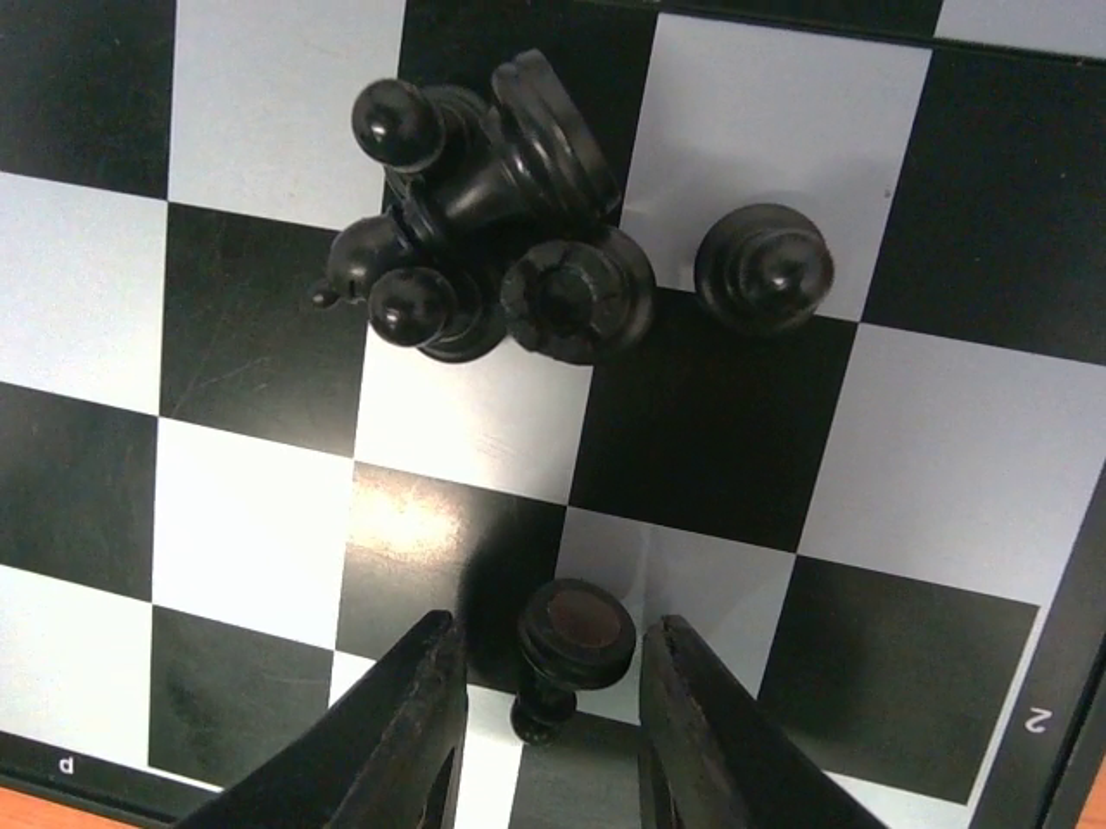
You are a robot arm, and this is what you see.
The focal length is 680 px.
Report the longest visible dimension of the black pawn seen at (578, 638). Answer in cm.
1.9 centimetres

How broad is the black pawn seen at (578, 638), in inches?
0.5 inches

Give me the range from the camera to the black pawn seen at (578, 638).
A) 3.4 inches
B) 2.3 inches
A

